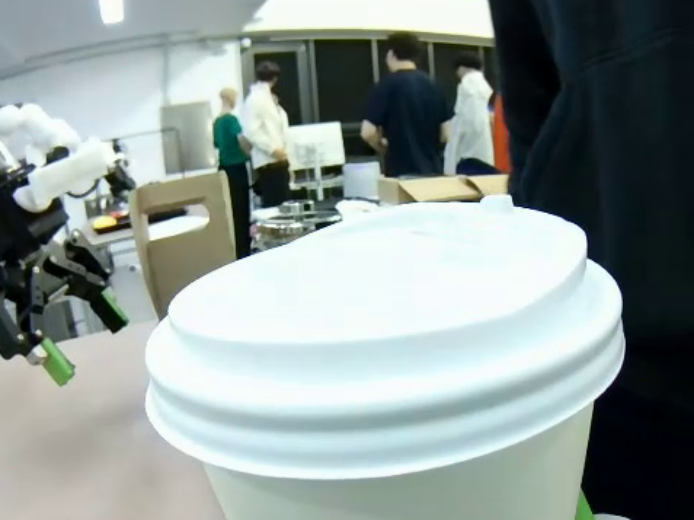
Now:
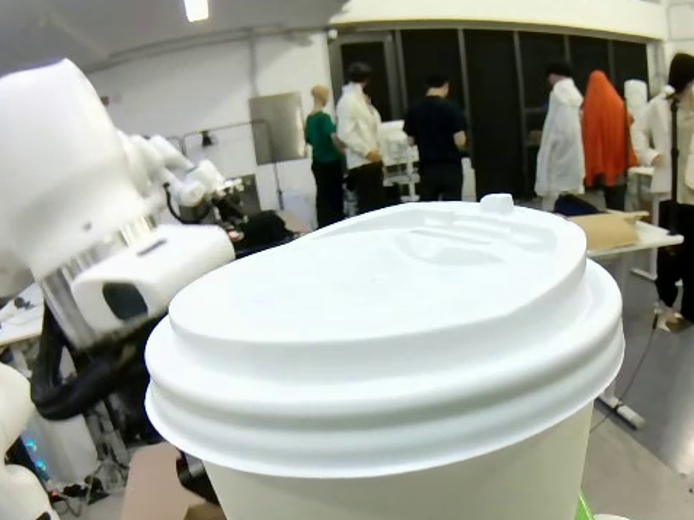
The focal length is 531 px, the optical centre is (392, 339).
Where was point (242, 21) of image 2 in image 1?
[157, 27]
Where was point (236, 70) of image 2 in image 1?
[149, 78]
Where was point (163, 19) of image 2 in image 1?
[78, 21]
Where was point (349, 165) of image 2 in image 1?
[255, 164]
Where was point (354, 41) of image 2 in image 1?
[267, 50]
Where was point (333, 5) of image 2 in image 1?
[247, 10]
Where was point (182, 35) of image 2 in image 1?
[98, 41]
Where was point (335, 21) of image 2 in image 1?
[249, 29]
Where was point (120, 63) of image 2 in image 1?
[36, 68]
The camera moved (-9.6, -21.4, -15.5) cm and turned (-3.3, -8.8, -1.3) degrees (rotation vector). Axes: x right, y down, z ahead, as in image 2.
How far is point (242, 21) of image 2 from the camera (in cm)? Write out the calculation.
In image 1: (157, 27)
Lens distortion: too large to triangulate
Depth ~ 484.0 cm
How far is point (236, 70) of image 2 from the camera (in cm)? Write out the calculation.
In image 1: (149, 78)
Lens distortion: too large to triangulate
Depth ~ 548.9 cm
